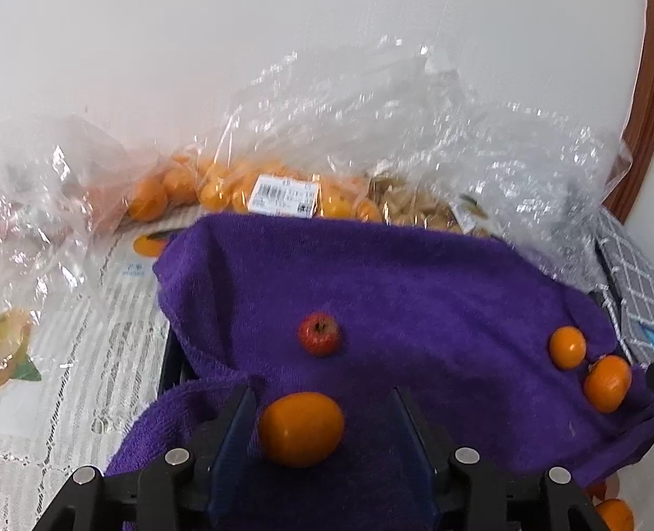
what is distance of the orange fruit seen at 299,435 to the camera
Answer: 11.2 cm
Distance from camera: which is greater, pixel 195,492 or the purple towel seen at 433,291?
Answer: The purple towel seen at 433,291
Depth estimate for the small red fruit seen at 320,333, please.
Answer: 16.7 cm
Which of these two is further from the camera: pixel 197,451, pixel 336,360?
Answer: Pixel 336,360
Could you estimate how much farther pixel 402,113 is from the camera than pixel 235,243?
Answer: 10.5 cm
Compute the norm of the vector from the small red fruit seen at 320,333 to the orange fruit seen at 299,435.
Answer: 6.2 cm
